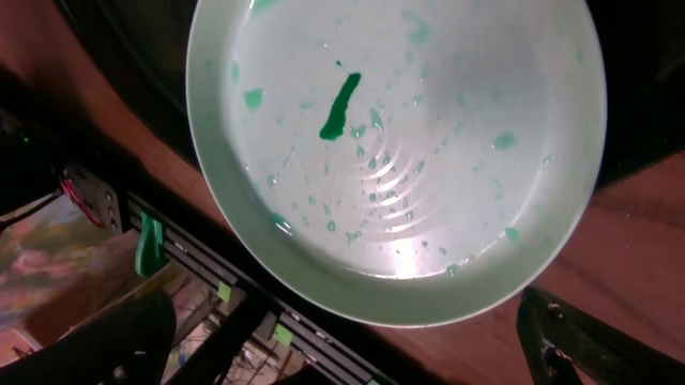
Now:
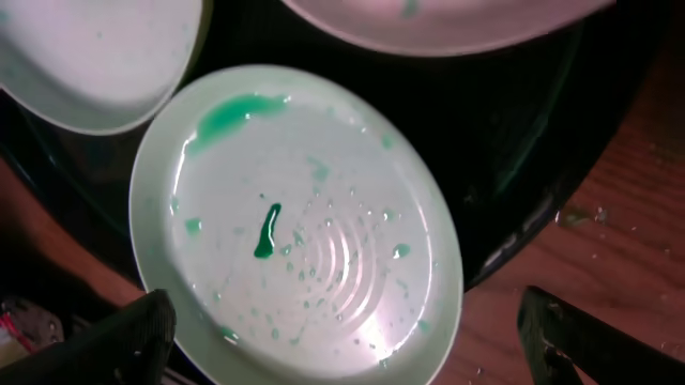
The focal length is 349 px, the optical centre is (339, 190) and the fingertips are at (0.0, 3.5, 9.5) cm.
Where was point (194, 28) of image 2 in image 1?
out of view
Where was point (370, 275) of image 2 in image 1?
[458, 168]
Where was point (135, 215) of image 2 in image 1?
[192, 81]
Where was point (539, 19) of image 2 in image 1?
out of view
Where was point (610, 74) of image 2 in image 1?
out of view
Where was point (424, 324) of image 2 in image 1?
[514, 232]
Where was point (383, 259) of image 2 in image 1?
[479, 150]
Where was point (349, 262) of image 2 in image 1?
[434, 151]
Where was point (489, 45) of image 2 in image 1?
out of view
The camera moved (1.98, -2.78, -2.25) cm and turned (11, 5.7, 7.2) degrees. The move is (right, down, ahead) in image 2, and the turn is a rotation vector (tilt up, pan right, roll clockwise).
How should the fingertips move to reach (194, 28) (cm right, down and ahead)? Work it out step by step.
Same point in image 1: out of view, so can't triangulate
Estimated depth ≈ 16.8 cm
Right of the camera ≈ -7.1 cm
Down from the camera ≈ -7.9 cm
Offset = (right, down, depth) − fingertips = (-7.1, -7.9, 16.8) − (0.0, 3.5, 9.5) = (-7.1, -11.4, 7.3) cm
Would the fingertips close on that exact spot? no
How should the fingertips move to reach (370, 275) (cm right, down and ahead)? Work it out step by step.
Same point in image 1: (458, 168)
Lens distortion: small
With the camera's turn undone = (458, 168) rotated by (-11, -5.7, -7.2) degrees = (421, 223)
Shift in y = 223 − 275 = -52 px
Pixels from centre = 223 − 190 = 33 px
Depth = (focal length × move down − pixels from centre × move ahead) ÷ shift = (349 × (-2.78) − 33 × (-2.25)) ÷ (-52) = (-970.22 − (-74.25)) ÷ (-52) = -895.97 ÷ (-52) = 17.2 cm
Right of the camera = (x − centre x) × depth ÷ focal length = (370 − 339) × 17.2 ÷ 349 = 1.5 cm
Down from the camera = (y − centre y) × depth ÷ focal length = (275 − 190) × 17.2 ÷ 349 = 4.2 cm
Offset = (right, down, depth) − fingertips = (1.5, 4.2, 17.2) − (0.0, 3.5, 9.5) = (1.5, 0.7, 7.7) cm
Would the fingertips close on that exact spot? no
